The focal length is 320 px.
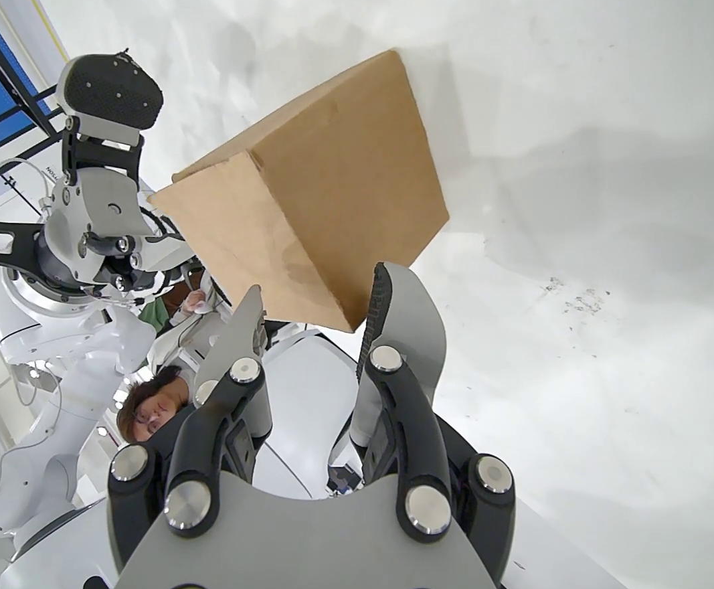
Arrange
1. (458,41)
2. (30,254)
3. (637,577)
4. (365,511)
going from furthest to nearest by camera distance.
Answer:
(637,577), (30,254), (458,41), (365,511)

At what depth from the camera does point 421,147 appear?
13.5 centimetres

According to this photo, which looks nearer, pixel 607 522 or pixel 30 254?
pixel 30 254

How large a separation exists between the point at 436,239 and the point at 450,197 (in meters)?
0.030

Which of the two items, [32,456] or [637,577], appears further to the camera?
[32,456]

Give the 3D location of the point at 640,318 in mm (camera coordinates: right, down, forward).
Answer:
(112, 9, 131)

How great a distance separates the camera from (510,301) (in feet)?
0.566

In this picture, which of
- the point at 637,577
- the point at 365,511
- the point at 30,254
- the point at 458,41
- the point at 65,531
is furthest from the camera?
the point at 65,531

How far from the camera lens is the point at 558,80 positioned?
0.305 feet

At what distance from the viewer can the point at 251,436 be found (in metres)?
0.084

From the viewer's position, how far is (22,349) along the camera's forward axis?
0.769ft

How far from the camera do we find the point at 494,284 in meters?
0.172

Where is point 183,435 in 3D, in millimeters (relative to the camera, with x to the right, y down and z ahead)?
(-38, 30, 66)

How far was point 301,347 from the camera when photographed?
0.569m

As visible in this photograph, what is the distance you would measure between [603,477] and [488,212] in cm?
22.0

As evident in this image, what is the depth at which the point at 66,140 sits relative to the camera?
0.545ft

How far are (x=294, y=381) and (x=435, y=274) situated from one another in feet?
1.279

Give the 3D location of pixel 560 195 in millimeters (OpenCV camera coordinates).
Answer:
(73, -36, 117)

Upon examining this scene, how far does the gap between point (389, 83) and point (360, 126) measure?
2.2cm

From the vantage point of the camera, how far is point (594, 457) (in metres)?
0.221

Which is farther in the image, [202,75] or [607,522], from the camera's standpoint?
[607,522]

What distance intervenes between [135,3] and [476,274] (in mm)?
291

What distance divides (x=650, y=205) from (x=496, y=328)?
10.7cm
